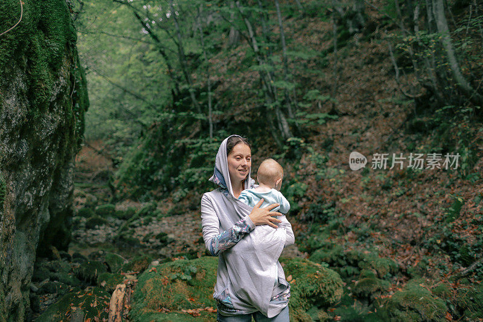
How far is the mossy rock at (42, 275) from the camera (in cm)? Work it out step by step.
Edge pixels: (32, 277), (49, 277)
Actual size ≈ 30.1 cm
Apparent size = 49 − 32 = 17 px
Focal length ≈ 290 px
Depth = focal length × actual size ÷ apparent size = 290 × 30.1 ÷ 17 = 513.5 cm
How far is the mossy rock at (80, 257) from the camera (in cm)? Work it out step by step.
Edge pixels: (71, 256), (88, 259)
Actual size ≈ 37.6 cm
Apparent size = √((88 − 71)² + (259 − 256)²) = 17 px
Depth = focal length × actual size ÷ apparent size = 290 × 37.6 ÷ 17 = 641.4 cm
